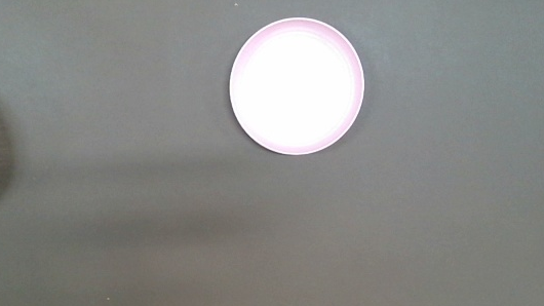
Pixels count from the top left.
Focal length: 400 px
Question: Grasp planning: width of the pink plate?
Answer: 19.6 cm

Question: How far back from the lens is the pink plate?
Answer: 59.4 cm

